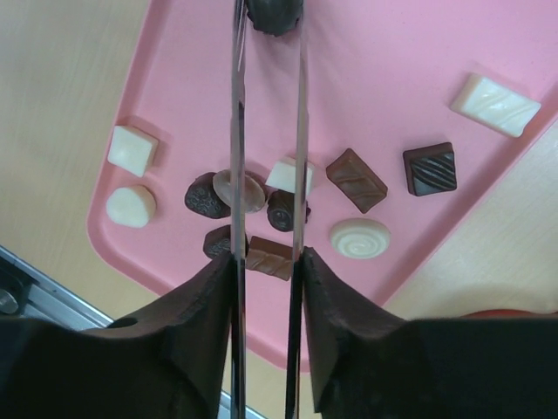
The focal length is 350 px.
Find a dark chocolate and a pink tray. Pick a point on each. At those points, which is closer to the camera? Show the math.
Dark chocolate: pixel (202, 200), depth ≈ 22.2 cm
Pink tray: pixel (390, 63), depth ≈ 18.3 cm
Depths: 18.3 < 22.2
Answer: pink tray
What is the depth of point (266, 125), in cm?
21.0
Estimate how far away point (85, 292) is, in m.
0.31
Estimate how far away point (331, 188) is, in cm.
21.7
